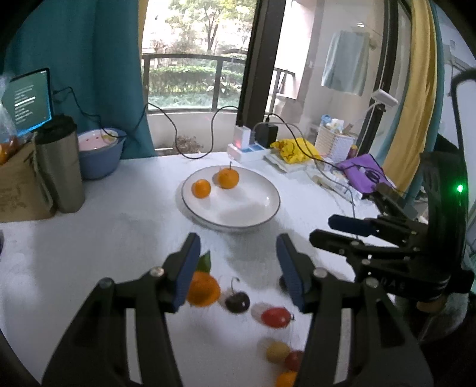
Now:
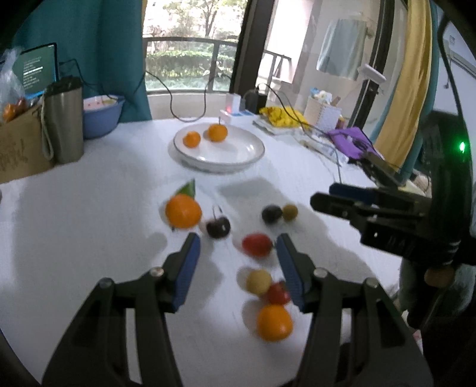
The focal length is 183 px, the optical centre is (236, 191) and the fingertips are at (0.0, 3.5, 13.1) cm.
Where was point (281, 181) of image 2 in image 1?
[296, 232]
